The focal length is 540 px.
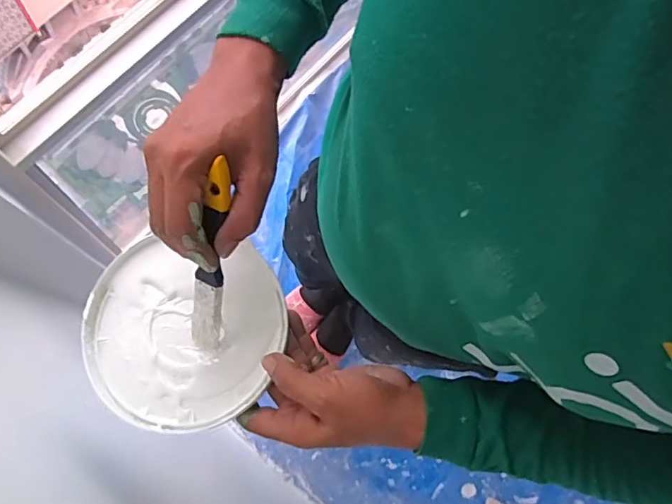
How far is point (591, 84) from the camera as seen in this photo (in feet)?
0.644

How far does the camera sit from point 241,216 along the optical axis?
36.2 cm

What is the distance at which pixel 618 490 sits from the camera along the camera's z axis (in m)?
0.395

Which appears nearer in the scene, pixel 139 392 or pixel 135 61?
pixel 139 392

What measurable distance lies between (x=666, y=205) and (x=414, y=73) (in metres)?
0.116

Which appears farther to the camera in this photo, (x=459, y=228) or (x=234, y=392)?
(x=234, y=392)

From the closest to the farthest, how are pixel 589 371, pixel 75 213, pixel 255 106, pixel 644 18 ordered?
pixel 644 18 < pixel 589 371 < pixel 255 106 < pixel 75 213

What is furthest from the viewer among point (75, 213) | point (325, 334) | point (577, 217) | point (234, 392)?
point (325, 334)

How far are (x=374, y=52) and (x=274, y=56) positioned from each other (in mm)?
118

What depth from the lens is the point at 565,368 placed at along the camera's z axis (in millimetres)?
254

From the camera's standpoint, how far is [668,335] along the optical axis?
0.213 meters

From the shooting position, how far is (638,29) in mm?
176

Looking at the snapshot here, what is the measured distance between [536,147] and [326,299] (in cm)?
126.2

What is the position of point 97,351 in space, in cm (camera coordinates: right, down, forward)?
(-20.5, 8.5, 44.7)

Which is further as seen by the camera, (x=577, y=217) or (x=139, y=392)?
(x=139, y=392)

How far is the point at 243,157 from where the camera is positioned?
0.352 meters

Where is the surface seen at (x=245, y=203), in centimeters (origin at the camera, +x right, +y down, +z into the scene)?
(-6.2, -3.3, 36.0)

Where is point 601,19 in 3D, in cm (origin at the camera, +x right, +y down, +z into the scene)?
(8.9, -7.8, 18.6)

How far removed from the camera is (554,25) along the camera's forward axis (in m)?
0.198

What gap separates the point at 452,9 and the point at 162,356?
348 mm

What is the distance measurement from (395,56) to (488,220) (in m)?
0.088

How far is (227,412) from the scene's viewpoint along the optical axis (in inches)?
16.78

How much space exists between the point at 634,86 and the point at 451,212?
0.101 metres
